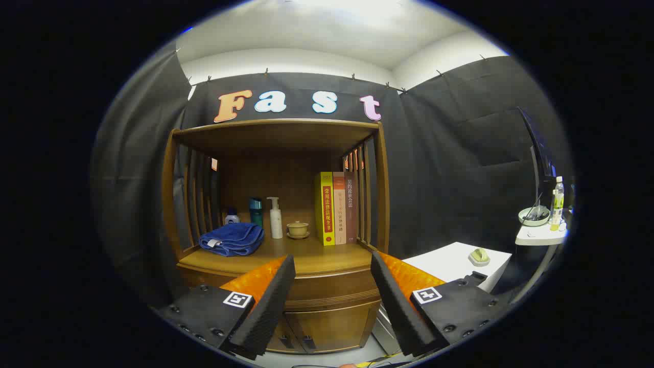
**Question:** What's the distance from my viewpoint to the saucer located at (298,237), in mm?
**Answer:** 671 millimeters

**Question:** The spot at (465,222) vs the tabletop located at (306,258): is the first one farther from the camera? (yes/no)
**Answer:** yes

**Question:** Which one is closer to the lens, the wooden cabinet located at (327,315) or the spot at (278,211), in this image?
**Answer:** the wooden cabinet located at (327,315)

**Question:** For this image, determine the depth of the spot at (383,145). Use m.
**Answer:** 0.430 meters

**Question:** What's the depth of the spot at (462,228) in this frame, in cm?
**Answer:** 96.7 centimeters

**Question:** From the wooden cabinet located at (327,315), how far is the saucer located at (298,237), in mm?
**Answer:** 396 millimeters

